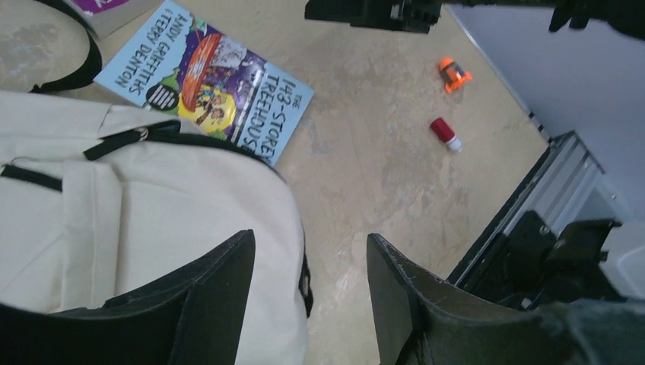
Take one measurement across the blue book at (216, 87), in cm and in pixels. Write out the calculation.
Physical size ≈ 19.8 cm
Endpoints: (130, 39), (293, 131)
Size in pixels = √((293 − 130)² + (131 − 39)²) = 187 px
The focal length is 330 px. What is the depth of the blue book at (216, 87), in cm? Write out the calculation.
Depth = focal length × physical size / size in pixels = 330 × 19.8 / 187 = 34.9 cm
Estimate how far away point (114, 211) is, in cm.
27.4
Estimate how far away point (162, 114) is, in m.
0.31
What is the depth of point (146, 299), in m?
0.07
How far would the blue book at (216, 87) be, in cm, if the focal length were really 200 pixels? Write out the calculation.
Depth = focal length × physical size / size in pixels = 200 × 19.8 / 187 = 21.2 cm
